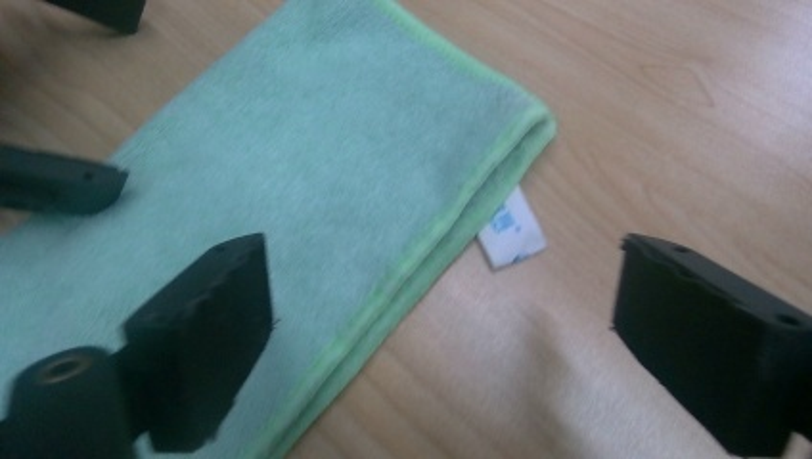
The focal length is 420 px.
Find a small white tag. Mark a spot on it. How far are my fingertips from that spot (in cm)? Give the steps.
Where the fingertips would meet: at (438, 253), depth ≈ 11.2 cm
Small white tag: at (512, 236), depth ≈ 14.1 cm
Forward = object depth - fingertip depth = 14.1 - 11.2 = 2.9 cm
Right of the fingertips ≈ 2.7 cm
Down from the fingertips ≈ -0.4 cm
Total distance = √(forward² + right² + down²) = √(2.9² + 2.7² + (-0.4)²) = 4.0 cm
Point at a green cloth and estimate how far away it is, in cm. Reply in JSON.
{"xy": [347, 142], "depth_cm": 15.2}
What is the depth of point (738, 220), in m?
0.143
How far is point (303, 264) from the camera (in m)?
0.135
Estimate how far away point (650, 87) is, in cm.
16.7
